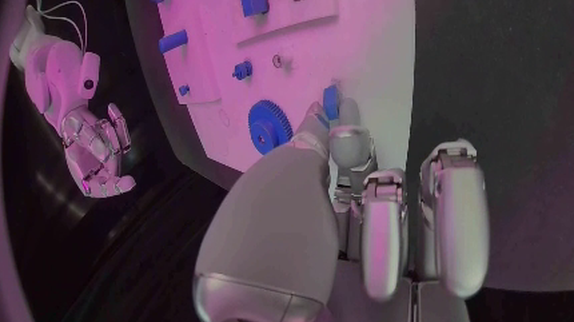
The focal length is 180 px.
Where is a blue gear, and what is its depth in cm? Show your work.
Pixel: (268, 126)
Opposite edges: (251, 134), (285, 115)
Size in pixels = √((285 − 251)² + (134 − 115)²) = 39 px
Real size ≈ 4.6 cm
Depth = focal length × real size / size in pixels = 180 × 4.6 / 39 = 21.2 cm
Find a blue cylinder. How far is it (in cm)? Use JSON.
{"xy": [178, 39], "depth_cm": 18.7}
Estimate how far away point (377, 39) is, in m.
0.121
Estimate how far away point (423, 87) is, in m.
0.122
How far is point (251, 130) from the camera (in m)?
0.210
